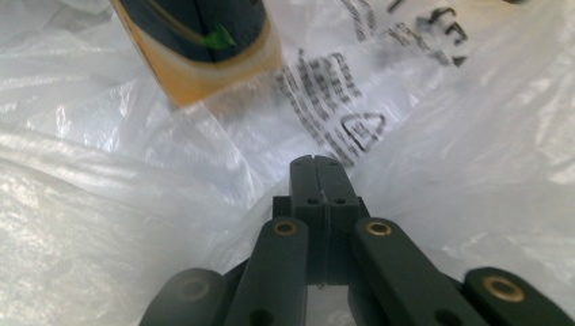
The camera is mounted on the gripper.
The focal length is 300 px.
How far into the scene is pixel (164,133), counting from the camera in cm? 13.3
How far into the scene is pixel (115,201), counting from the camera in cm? 11.6
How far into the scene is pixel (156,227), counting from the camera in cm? 11.3
